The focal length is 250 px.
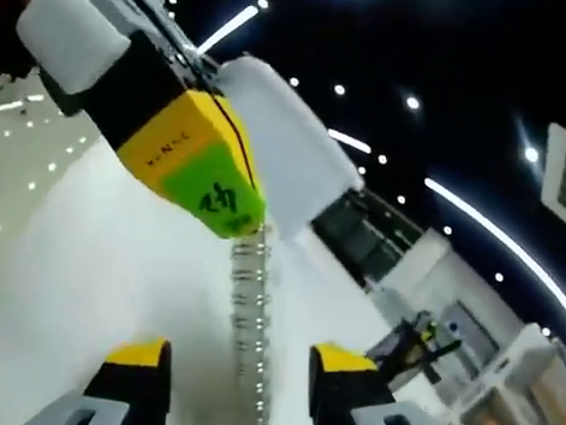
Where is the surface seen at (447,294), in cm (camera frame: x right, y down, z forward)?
(342.9, 156.3, 421.8)

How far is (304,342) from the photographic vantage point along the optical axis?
258 mm

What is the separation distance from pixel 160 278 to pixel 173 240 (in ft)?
0.207

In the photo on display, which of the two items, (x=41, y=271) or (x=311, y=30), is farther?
(x=311, y=30)

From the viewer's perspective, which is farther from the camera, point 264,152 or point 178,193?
point 264,152

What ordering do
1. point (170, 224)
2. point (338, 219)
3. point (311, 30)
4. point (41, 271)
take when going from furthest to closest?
point (338, 219) → point (311, 30) → point (170, 224) → point (41, 271)

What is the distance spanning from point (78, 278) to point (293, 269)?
1.329 ft

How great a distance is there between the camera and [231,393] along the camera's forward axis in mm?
123

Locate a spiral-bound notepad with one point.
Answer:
(251,350)

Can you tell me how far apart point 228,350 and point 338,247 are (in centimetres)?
559.9

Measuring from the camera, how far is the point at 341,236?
18.363 ft

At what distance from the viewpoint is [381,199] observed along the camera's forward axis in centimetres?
548.2

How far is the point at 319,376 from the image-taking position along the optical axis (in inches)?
3.15

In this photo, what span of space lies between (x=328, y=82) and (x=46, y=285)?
479.0 cm

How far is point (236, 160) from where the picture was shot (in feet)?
0.213

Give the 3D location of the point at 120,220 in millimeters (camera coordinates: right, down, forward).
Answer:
(-128, 6, 174)

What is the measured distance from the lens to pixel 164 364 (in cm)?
7.6

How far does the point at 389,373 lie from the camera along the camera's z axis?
26.6 cm
